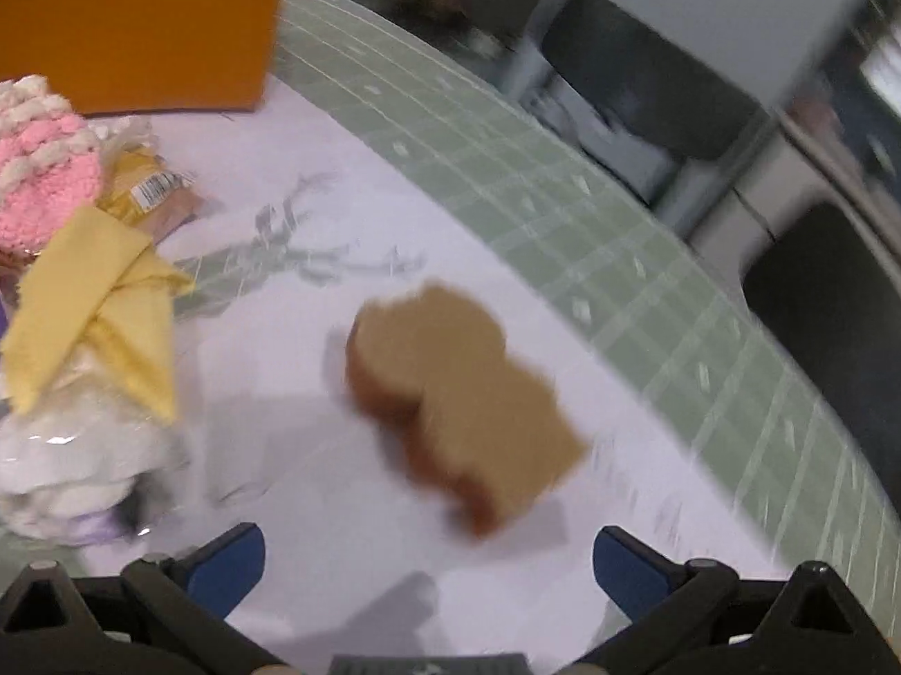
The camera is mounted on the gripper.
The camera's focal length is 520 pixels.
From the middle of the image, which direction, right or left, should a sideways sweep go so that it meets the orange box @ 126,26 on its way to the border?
left
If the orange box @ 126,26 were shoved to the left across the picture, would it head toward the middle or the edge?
the edge
